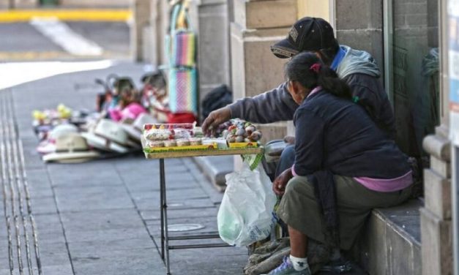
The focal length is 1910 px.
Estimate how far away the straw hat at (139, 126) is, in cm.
1970.8
